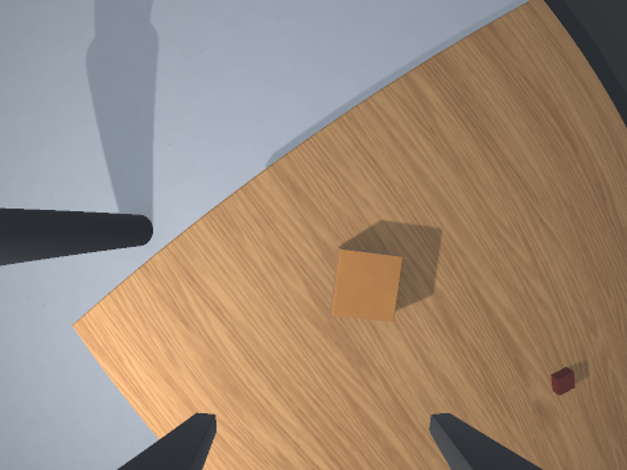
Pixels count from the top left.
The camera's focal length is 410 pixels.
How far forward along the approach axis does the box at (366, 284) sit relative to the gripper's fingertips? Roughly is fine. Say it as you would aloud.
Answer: Two hundred eighty-seven millimetres.
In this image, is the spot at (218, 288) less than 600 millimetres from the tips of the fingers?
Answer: Yep.
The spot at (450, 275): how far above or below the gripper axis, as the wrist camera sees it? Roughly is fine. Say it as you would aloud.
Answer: Up by fifteen millimetres.
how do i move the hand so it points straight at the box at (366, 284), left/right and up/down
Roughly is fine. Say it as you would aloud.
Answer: Right by sixty millimetres, then up by nine millimetres.
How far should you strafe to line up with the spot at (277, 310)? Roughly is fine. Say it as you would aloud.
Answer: Left by thirty-three millimetres.
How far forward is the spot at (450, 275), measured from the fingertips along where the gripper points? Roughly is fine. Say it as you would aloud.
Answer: Three hundred twenty-three millimetres.
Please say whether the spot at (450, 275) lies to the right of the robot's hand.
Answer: Yep.
